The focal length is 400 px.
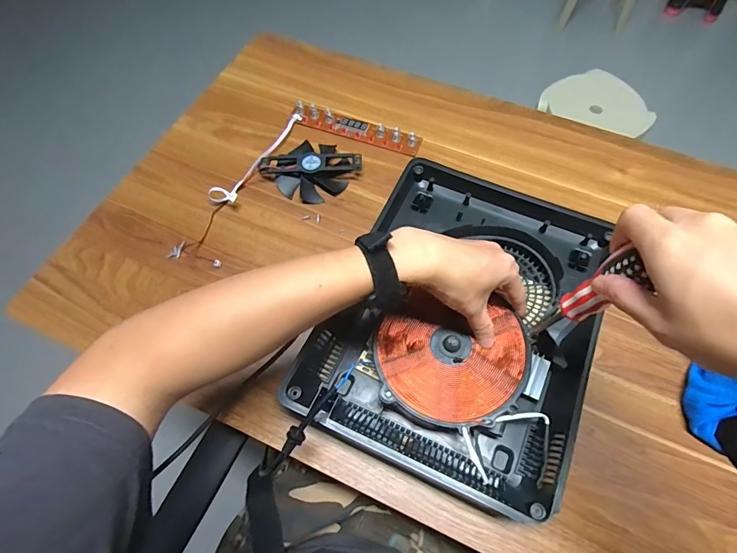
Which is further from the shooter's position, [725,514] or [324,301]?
[725,514]

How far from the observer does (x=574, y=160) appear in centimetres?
58.7

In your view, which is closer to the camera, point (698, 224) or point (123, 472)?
point (698, 224)

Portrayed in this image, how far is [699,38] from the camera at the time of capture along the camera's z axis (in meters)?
2.041

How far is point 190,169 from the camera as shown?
59.7cm

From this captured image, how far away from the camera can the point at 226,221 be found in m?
0.548

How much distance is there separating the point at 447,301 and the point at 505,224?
0.618ft

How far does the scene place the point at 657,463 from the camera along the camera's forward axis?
1.262 ft

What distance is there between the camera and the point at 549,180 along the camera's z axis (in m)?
0.563

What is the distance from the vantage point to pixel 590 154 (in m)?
0.588

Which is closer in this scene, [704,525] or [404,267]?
[404,267]

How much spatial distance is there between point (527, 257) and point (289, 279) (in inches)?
12.45

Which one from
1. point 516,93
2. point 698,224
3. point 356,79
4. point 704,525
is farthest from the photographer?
point 516,93

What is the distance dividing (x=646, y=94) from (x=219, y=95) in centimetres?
247.9

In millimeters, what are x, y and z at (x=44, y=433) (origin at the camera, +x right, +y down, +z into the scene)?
(-189, 92, 239)

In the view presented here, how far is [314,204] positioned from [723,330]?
0.462 meters

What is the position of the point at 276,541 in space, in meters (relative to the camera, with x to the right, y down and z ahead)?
(-0.108, 0.313, 0.461)

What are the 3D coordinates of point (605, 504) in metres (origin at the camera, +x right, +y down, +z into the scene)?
(0.237, 0.227, 0.376)

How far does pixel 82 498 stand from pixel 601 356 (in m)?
0.481

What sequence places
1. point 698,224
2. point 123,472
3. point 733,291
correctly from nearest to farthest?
point 733,291
point 698,224
point 123,472

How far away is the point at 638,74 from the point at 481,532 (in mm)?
2650

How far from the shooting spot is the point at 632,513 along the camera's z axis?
0.370m

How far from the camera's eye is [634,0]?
70.86 inches
